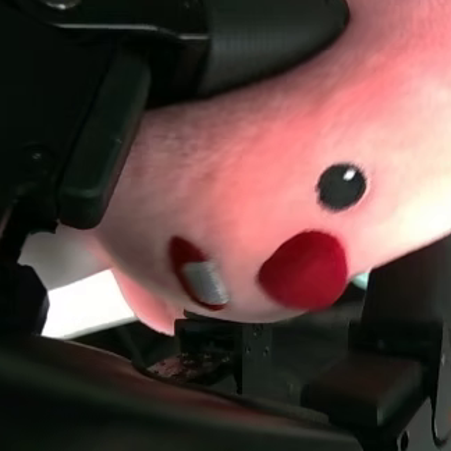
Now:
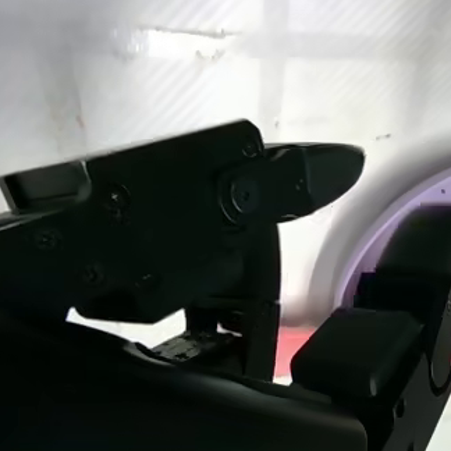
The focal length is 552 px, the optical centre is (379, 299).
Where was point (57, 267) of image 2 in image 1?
on the gripper
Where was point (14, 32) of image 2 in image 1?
out of view
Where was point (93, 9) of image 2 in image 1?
out of view
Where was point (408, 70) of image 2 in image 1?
out of view
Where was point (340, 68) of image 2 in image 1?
out of view
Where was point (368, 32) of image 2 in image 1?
out of view
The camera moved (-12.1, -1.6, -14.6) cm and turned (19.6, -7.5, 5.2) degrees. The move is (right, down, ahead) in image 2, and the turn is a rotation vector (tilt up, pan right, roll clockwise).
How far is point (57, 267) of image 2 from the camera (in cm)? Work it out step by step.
Same point in image 1: it moves with the camera, so can't triangulate
Depth by eye ≈ 7.1 cm
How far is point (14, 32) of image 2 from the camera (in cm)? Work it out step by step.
Same point in image 1: out of view, so can't triangulate
Depth by eye ≈ 20.8 cm
